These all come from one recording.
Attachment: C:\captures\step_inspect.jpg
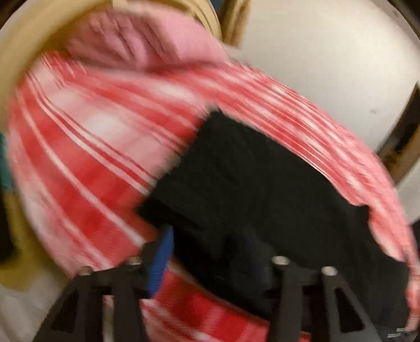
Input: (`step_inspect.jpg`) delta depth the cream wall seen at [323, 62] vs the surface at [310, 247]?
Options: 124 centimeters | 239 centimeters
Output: 124 centimeters
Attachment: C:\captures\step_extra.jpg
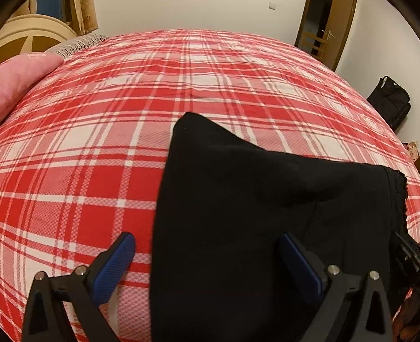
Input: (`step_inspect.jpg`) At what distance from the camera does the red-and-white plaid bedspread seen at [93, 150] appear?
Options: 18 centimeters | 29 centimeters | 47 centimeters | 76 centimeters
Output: 18 centimeters
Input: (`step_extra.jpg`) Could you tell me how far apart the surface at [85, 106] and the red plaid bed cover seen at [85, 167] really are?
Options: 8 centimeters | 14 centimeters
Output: 14 centimeters
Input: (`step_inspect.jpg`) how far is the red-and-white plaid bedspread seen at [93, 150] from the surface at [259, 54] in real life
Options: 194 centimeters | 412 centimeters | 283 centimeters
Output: 194 centimeters
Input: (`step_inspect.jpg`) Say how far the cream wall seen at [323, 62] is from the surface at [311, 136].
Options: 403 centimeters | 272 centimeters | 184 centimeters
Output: 184 centimeters
